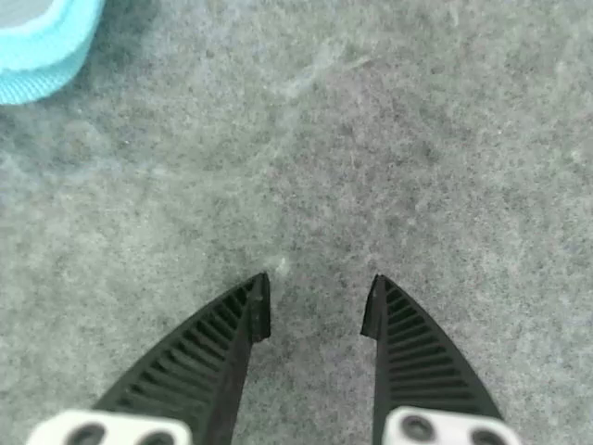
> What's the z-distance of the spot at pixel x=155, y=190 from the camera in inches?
5.1
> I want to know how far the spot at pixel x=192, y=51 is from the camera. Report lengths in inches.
5.3
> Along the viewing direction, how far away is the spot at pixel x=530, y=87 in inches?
6.0
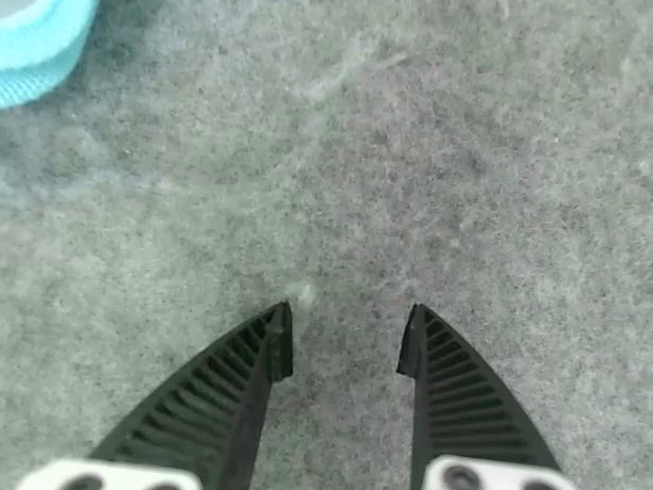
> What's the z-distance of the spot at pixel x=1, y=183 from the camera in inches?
4.9
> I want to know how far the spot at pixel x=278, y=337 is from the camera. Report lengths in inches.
4.4
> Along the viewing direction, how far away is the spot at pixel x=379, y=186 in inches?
5.5
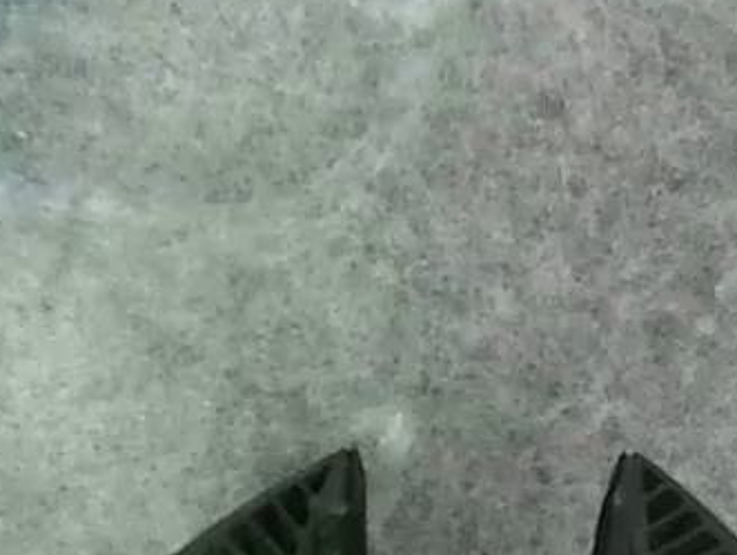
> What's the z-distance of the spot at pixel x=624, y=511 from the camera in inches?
4.5
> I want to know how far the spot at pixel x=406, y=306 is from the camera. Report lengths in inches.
5.3
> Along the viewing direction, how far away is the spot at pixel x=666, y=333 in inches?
5.4
